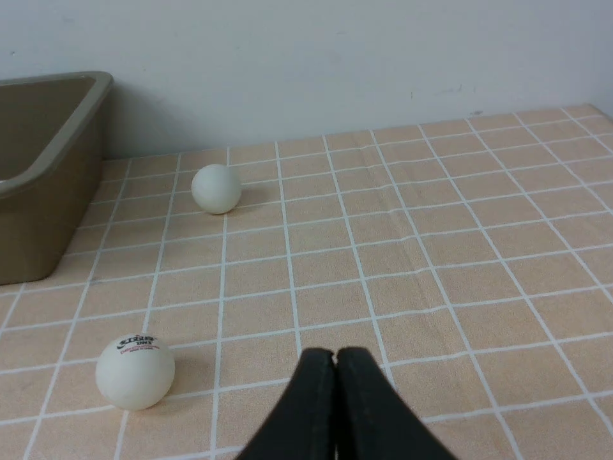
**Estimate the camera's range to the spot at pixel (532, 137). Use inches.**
21.0

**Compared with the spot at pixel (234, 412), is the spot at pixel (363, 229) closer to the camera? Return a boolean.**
False

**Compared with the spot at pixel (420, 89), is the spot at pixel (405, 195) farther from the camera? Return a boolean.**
False

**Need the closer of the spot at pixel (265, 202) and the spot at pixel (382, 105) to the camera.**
spot at pixel (265, 202)

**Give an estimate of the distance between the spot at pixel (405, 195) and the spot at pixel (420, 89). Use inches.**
5.8

